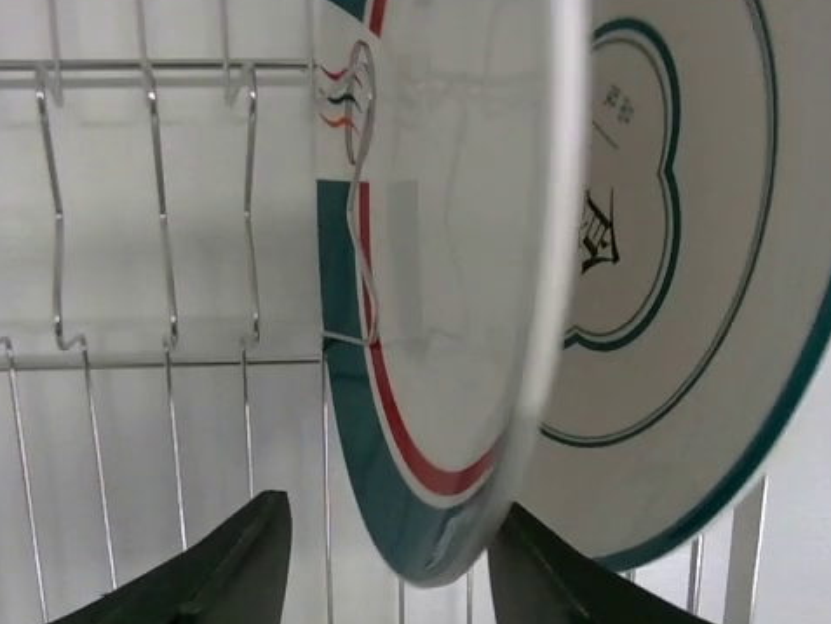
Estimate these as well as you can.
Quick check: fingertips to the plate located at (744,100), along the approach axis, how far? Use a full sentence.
To be level with the plate located at (744,100), the gripper must still advance 0.05m.
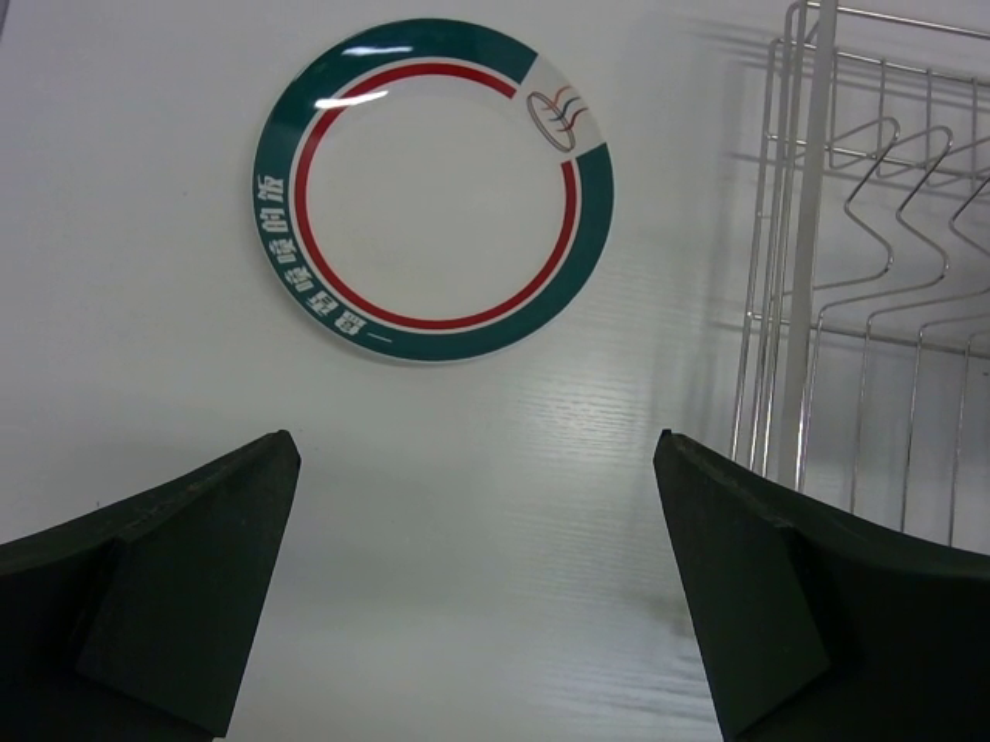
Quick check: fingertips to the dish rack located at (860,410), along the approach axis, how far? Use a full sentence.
To be level with the dish rack located at (860,410), the gripper must still advance 0.13m.
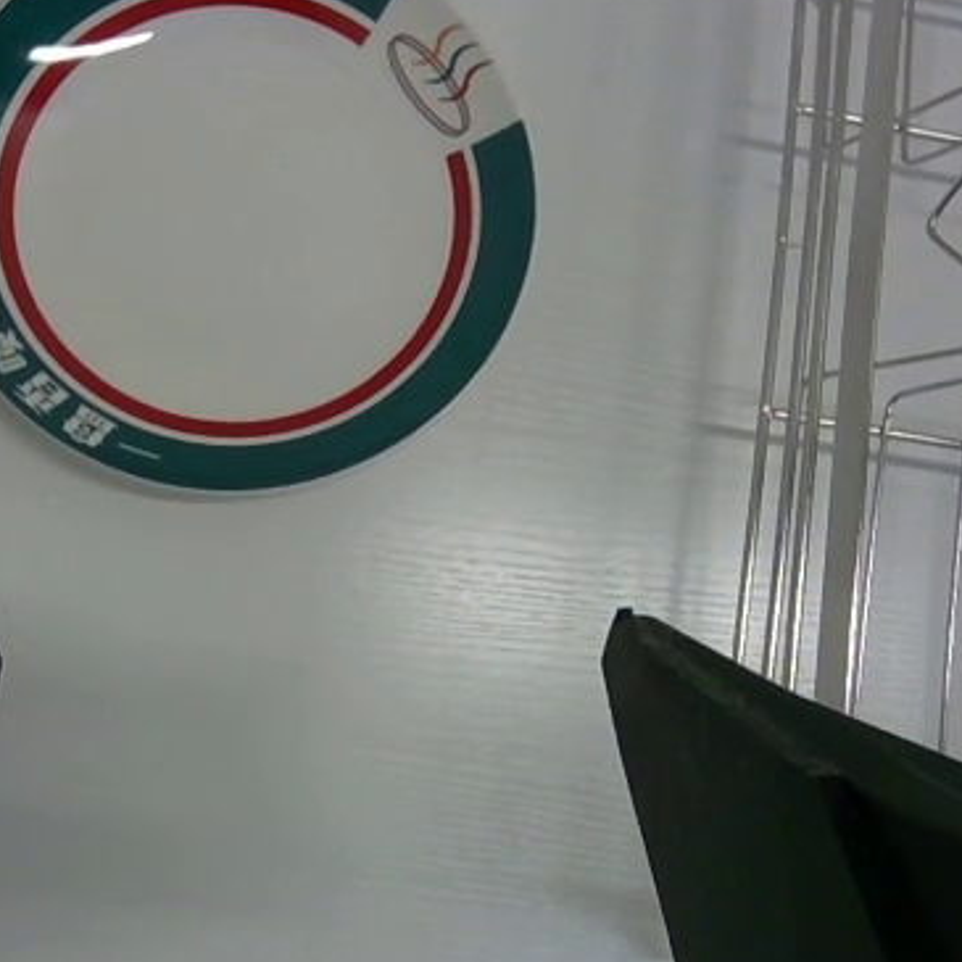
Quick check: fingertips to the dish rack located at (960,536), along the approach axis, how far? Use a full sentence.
To be level with the dish rack located at (960,536), the gripper must still advance 0.14m.
